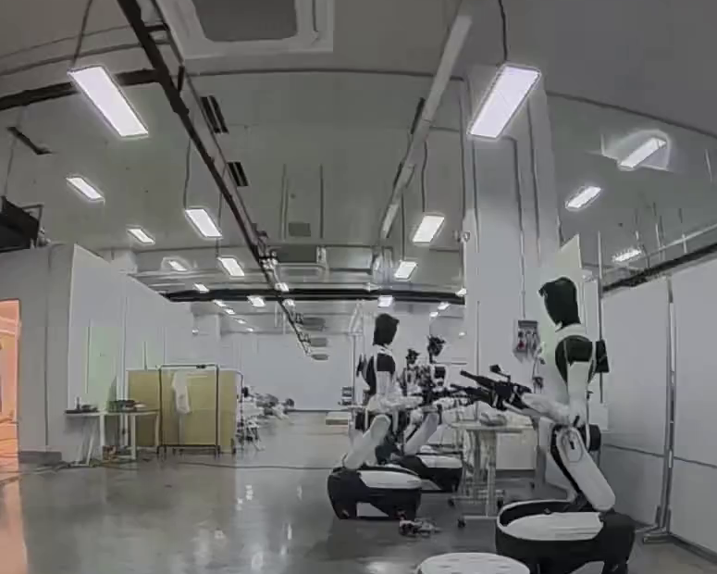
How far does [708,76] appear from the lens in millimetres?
5618

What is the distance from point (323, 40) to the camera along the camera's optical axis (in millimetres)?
3419

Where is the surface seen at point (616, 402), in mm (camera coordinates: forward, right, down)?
(3758, 2035, 802)

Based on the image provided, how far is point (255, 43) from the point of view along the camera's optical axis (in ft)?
11.152

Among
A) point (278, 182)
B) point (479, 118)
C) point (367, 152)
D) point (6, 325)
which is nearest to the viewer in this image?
point (479, 118)

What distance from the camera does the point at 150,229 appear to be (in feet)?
28.581

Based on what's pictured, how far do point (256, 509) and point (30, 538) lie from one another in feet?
6.197

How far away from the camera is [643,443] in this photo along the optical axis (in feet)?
10.763

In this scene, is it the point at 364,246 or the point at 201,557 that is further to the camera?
the point at 364,246

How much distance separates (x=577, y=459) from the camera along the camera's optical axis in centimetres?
240.6

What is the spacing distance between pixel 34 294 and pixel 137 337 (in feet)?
5.936

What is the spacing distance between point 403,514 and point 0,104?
5.233 m

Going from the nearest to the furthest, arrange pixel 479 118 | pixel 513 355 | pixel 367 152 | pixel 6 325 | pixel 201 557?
1. pixel 201 557
2. pixel 479 118
3. pixel 513 355
4. pixel 6 325
5. pixel 367 152

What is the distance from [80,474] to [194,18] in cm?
521.5

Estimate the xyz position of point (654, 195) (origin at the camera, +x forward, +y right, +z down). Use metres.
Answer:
(8.358, 5.058, -1.879)

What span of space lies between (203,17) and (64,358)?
5040mm

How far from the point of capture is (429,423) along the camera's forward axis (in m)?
4.912

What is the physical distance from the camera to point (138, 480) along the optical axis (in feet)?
17.210

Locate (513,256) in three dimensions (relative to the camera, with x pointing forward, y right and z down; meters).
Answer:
(6.160, 1.814, -0.413)

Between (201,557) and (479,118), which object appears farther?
(479,118)

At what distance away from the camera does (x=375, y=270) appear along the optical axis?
28.464ft

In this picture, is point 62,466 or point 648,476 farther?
point 62,466

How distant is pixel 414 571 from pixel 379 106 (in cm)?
629.5
